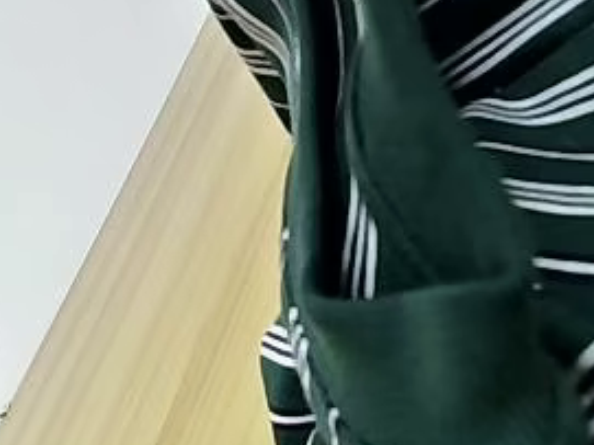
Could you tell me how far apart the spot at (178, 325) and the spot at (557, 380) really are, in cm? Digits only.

33.5

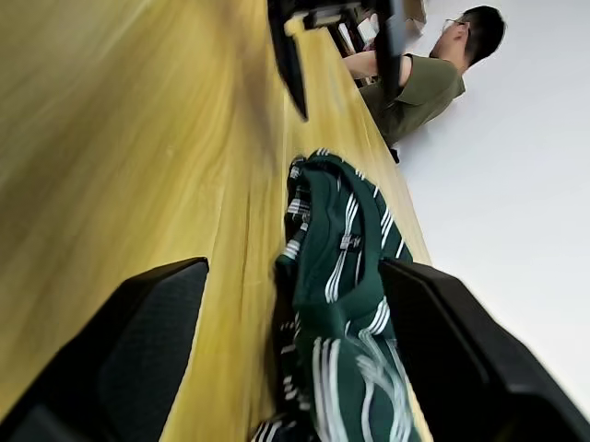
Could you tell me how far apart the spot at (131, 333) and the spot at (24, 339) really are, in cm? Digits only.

6.3

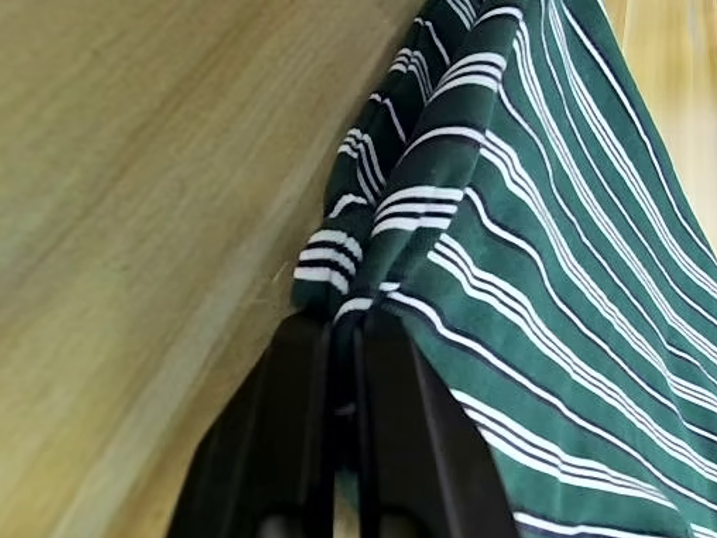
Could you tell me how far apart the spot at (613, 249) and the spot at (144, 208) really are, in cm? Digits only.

20.5

